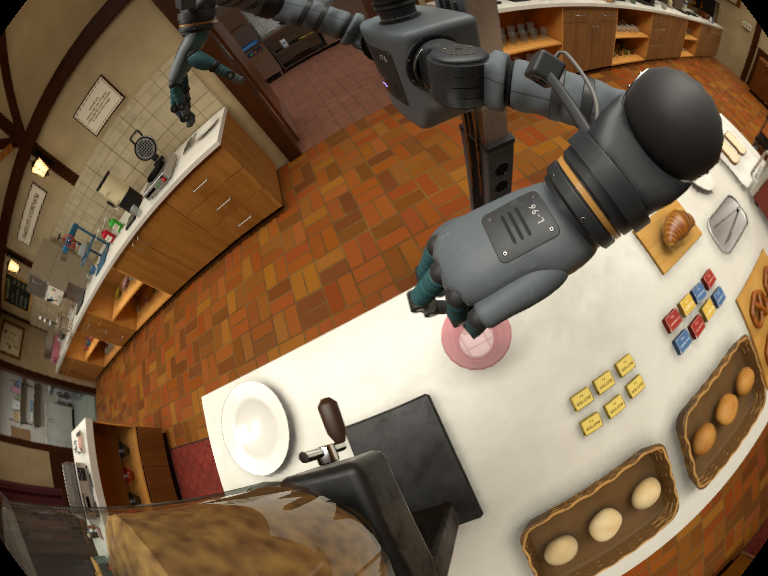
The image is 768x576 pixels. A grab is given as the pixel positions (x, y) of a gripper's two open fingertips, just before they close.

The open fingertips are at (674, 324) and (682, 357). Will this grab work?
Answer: No

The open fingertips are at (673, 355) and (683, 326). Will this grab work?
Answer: Yes

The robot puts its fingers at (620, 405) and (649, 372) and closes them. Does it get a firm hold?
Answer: No

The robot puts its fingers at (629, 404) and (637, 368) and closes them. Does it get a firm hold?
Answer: Yes

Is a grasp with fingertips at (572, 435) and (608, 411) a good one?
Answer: No

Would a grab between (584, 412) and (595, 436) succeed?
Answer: Yes

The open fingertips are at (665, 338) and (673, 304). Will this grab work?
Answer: Yes

